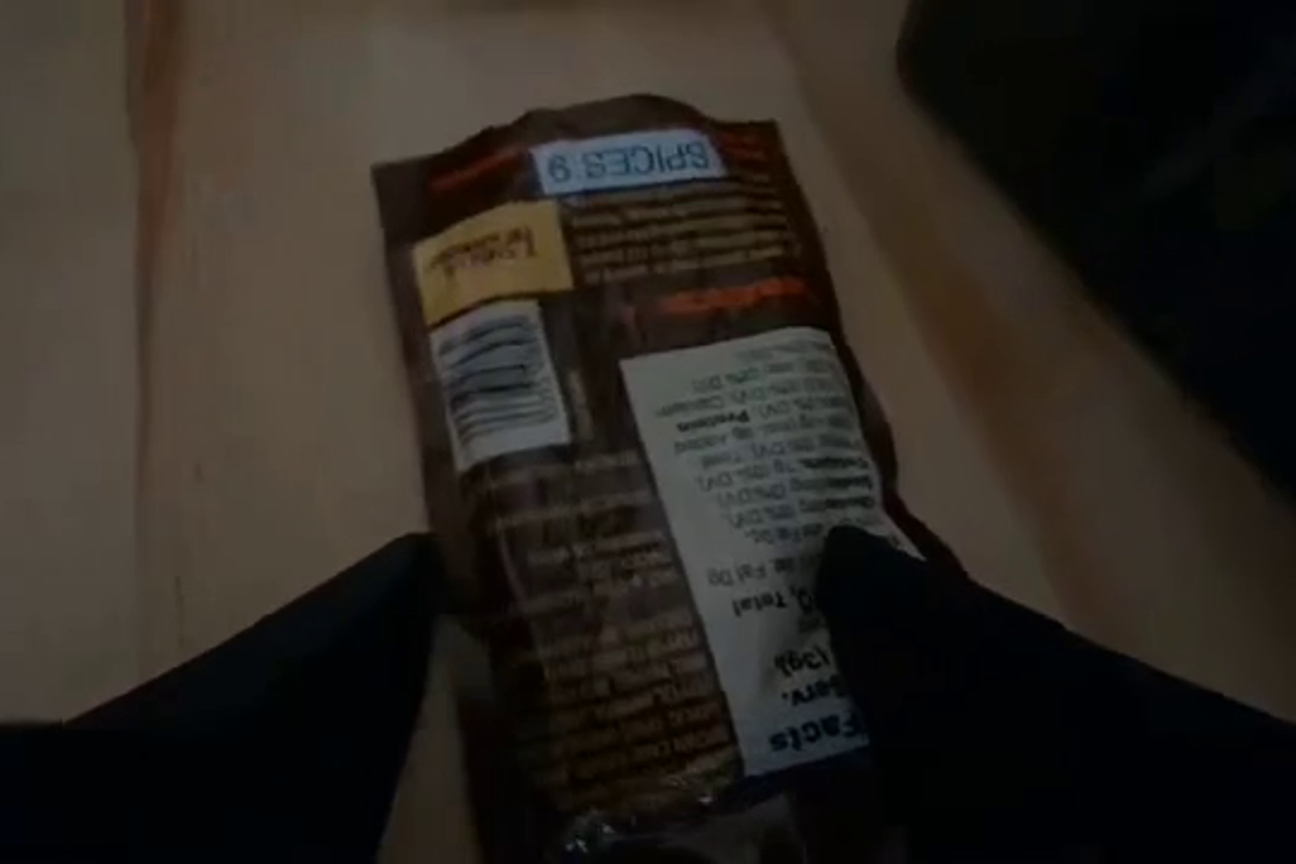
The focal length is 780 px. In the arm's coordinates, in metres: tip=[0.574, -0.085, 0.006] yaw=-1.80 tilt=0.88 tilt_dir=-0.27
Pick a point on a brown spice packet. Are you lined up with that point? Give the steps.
Brown spice packet: at (610, 361)
Where the gripper would land if lowered straight down: (639, 574)
Offset right in the image ≈ -0.006 m
Offset up in the image ≈ 0.019 m
Image right, in the arm's axes = (cos(yaw), sin(yaw)) = (cos(-1.80), sin(-1.80)) = (-0.227, -0.974)
Image up, in the arm's axes = (-sin(yaw), cos(yaw)) = (0.974, -0.227)
Move = offset right × image right + offset up × image up = -0.006 × (-0.227, -0.974) + 0.019 × (0.974, -0.227) = (0.020, 0.002) m
Goal = tip + move = (0.574, -0.085) + (0.020, 0.002) = (0.594, -0.083) m
Distance to move = √(0.020² + 0.002²) = 0.02010 m
Lined up (within 0.02 m)? 0.02010 ≥ 0.02, so no
